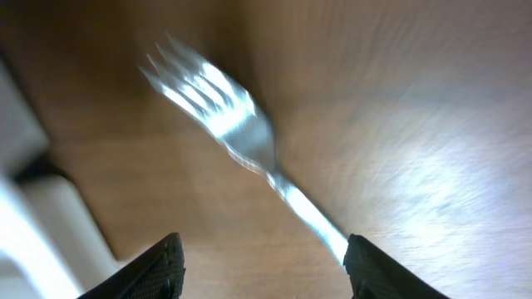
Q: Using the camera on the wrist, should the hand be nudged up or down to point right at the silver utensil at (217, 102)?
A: Up.
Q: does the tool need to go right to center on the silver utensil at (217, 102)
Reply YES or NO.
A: NO.
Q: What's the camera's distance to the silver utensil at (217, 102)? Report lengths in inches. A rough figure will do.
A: 5 inches.
